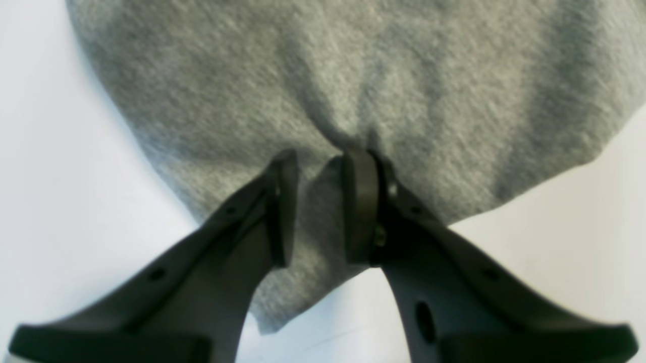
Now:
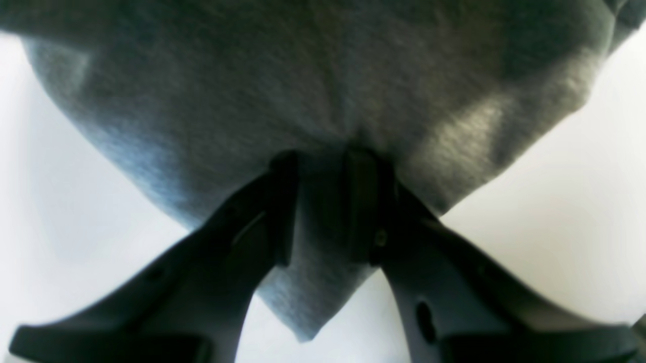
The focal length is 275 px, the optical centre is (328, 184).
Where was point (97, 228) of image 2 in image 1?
[140, 228]
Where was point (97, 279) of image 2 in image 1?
hidden
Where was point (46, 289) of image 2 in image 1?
[71, 292]
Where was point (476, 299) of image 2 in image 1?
on the gripper
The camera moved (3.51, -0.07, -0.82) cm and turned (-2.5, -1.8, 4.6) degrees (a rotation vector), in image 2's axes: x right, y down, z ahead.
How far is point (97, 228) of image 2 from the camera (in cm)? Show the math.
In image 1: (140, 228)
Lens distortion: small
Without the rotation = (140, 228) rotated by (2.5, 1.8, -4.6) degrees = (157, 229)
Shift in x = 157 − 97 = 60 px
Pixels from centre = 157 − 328 = -171 px
Depth = (focal length × move right − pixels from centre × move ahead) ÷ shift = (275 × 3.51 − (-171) × (-0.82)) ÷ 60 = (965.25 − 140.22) ÷ 60 = 825.03 ÷ 60 = 13.8 cm
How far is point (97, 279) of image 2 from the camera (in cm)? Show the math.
In image 1: hidden, so can't triangulate
Estimated depth ≈ 13.7 cm
